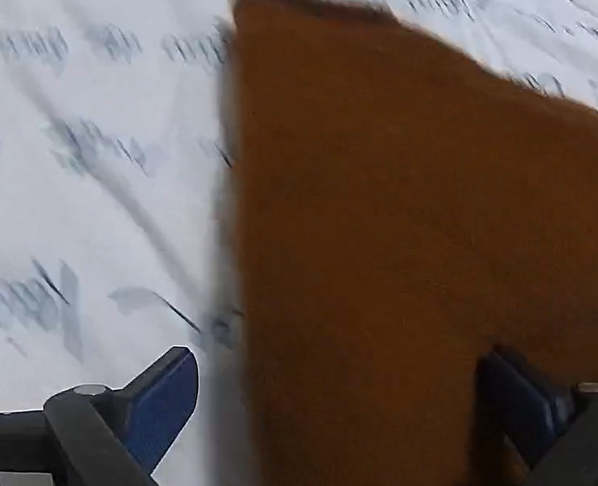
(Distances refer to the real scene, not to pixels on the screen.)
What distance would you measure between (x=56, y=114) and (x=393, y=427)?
160mm

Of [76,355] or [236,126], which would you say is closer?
[76,355]

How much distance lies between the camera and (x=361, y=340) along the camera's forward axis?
0.152m

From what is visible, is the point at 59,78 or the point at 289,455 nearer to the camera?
the point at 289,455

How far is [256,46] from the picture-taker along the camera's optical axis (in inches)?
9.21

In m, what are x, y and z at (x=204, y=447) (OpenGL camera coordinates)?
(-0.024, -0.050, -0.141)

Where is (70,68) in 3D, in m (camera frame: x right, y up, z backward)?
(-0.094, 0.069, -0.224)

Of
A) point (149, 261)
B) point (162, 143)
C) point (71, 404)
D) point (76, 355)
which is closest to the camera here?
point (71, 404)

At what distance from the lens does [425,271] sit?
16.8cm

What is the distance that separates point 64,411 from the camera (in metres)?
0.092

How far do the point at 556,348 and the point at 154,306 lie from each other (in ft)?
0.372

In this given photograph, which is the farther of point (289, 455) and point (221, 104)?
point (221, 104)

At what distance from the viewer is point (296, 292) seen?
0.520 ft

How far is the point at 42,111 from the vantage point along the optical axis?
0.679 feet

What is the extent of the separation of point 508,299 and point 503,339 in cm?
1.4

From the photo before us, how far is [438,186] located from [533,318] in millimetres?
53

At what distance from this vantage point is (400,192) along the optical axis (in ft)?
0.606

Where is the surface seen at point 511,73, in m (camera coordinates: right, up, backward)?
(0.105, 0.084, -0.277)

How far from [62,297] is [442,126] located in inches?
5.45

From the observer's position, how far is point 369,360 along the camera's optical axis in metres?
0.149

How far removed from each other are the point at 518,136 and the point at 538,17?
0.533ft

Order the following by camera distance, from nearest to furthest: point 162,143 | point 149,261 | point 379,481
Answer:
1. point 379,481
2. point 149,261
3. point 162,143

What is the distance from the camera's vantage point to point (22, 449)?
0.287ft
